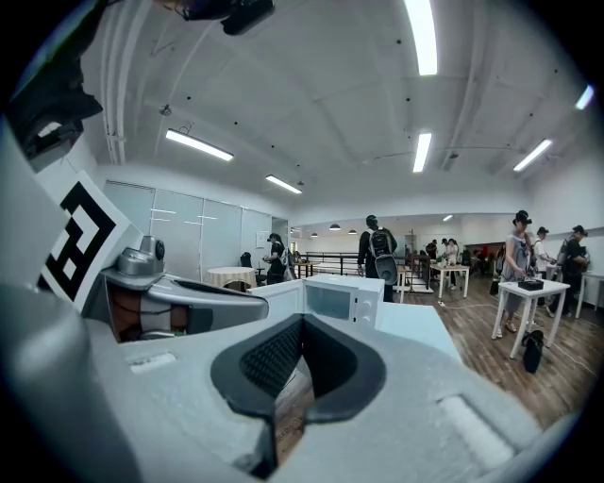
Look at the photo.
the spot at pixel x=330, y=112 distance to camera:
2.05m
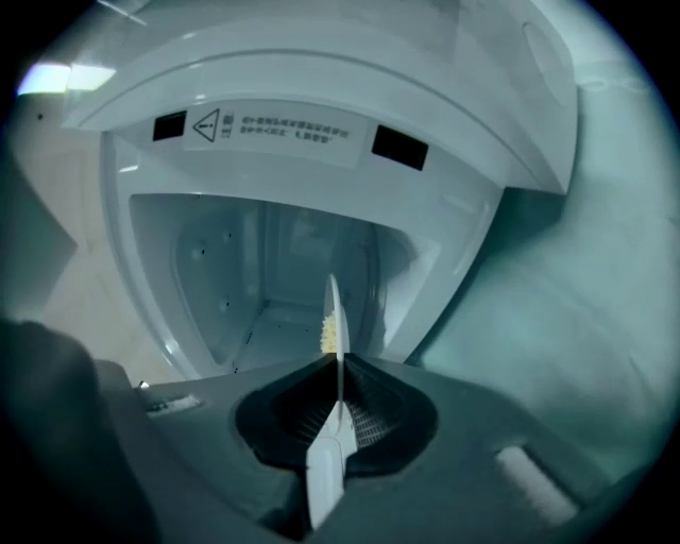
the spot at pixel x=304, y=372 distance to camera:
0.07m
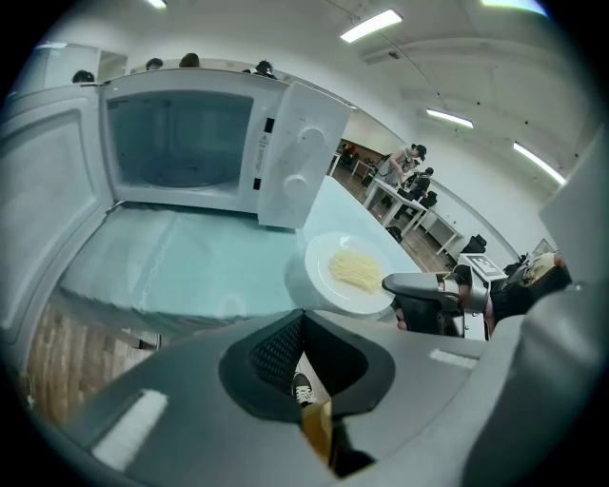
the spot at pixel x=410, y=266 distance to camera:
0.38m
